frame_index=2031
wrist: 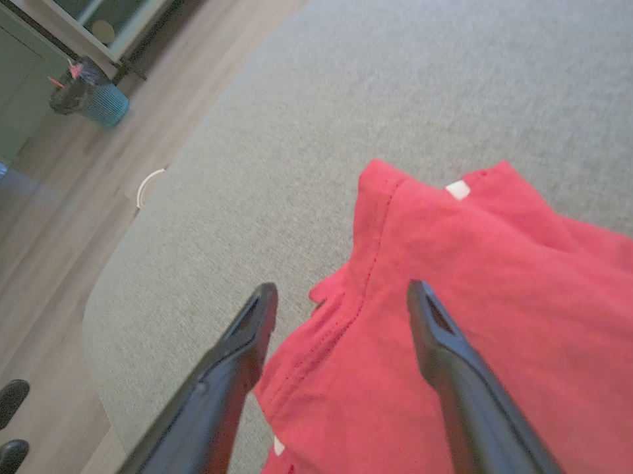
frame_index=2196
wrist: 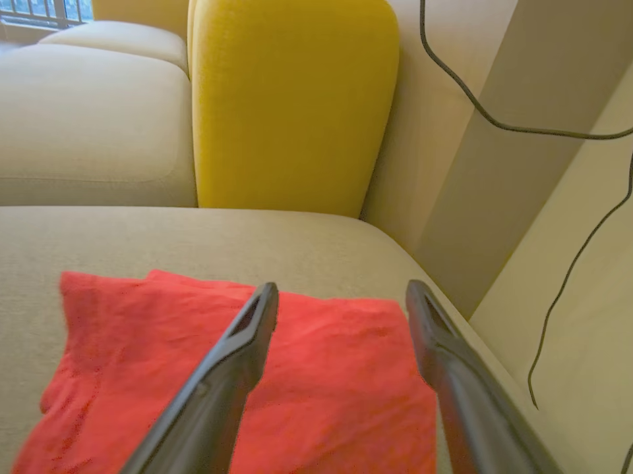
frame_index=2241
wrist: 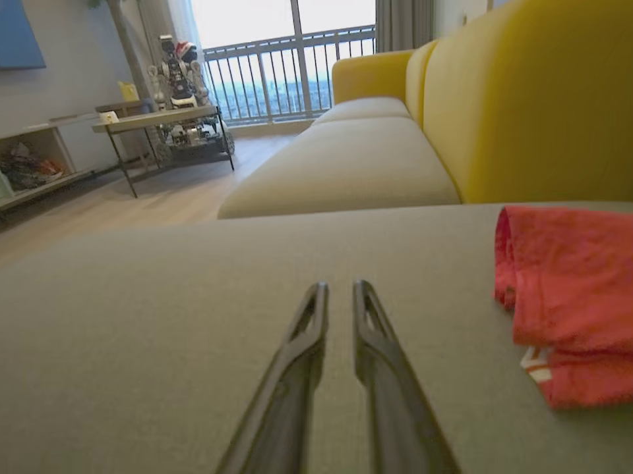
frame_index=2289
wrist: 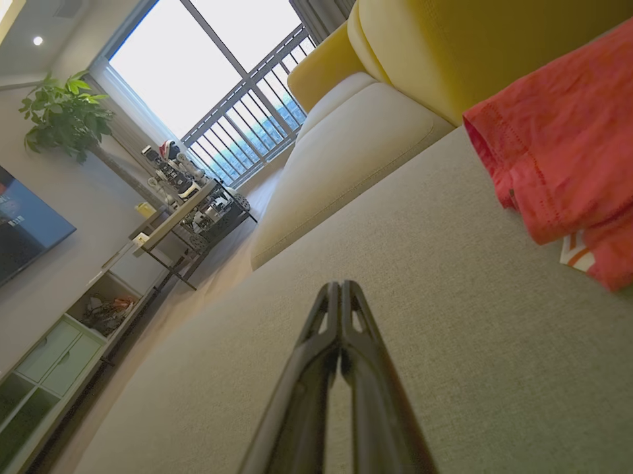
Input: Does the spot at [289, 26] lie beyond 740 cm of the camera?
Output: No
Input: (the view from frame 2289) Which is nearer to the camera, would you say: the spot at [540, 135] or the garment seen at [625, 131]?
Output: Closer: the garment seen at [625, 131]
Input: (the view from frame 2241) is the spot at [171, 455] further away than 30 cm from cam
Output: No
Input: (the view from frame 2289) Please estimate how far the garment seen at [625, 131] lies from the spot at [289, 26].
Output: About 408.0 cm.
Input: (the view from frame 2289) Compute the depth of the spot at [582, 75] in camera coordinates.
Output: It's roughly 19.1 cm from the lens.
